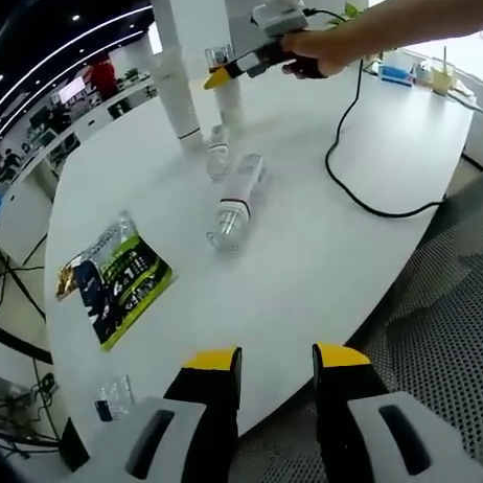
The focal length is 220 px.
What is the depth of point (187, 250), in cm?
21.0
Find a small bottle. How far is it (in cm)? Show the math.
Location: (234, 211)
Edges: (223, 196), (250, 206)
Size in pixels = sqrt((250 - 223)^2 + (206 - 196)^2) = 29 px
Real size: about 2.8 cm
Distance from the camera = focal length * real size / size in pixels = 220 * 2.8 / 29 = 21.2 cm
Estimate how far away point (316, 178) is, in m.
0.25
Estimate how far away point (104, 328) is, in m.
0.17
